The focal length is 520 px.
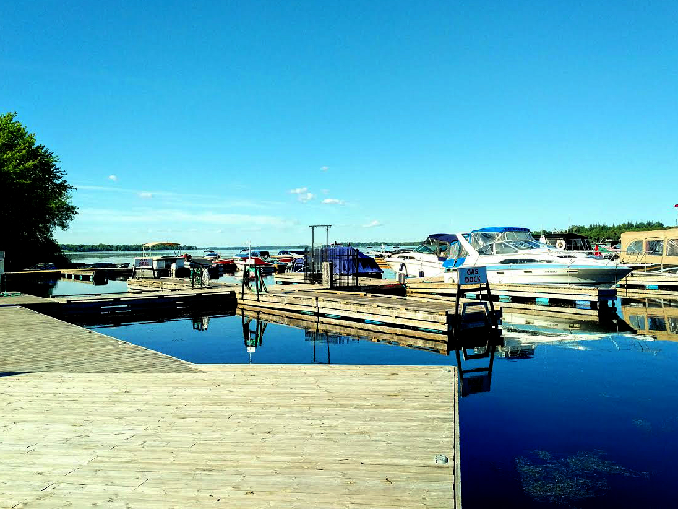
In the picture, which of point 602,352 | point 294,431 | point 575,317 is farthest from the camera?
point 575,317

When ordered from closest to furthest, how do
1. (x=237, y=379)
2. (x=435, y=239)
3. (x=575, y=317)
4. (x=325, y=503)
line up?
(x=325, y=503)
(x=237, y=379)
(x=575, y=317)
(x=435, y=239)

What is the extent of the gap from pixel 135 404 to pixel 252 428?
1.87m

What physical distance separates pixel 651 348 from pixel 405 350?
22.1ft

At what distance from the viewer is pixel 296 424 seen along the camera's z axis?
571 cm

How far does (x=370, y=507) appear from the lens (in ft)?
12.4

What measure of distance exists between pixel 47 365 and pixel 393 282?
21661 millimetres

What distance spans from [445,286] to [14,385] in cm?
2281

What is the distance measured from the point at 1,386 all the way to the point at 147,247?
4013 cm

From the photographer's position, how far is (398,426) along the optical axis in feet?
18.2

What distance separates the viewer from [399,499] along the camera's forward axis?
390 cm

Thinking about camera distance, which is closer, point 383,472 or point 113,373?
point 383,472

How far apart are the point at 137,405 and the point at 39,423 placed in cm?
104

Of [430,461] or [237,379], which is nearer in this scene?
[430,461]

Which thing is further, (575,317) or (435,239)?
(435,239)

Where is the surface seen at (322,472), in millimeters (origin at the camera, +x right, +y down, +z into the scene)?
(-136, 1832, 4424)

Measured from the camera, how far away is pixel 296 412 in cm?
618

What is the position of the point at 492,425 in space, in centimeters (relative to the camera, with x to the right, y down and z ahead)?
(240, 267, 815)

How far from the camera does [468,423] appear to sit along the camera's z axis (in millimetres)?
8243

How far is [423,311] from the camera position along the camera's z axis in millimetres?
15451

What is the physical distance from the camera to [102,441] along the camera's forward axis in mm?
5212

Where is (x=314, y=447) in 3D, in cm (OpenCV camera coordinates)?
(-23, 183, 500)

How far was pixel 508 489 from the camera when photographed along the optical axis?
5968 millimetres
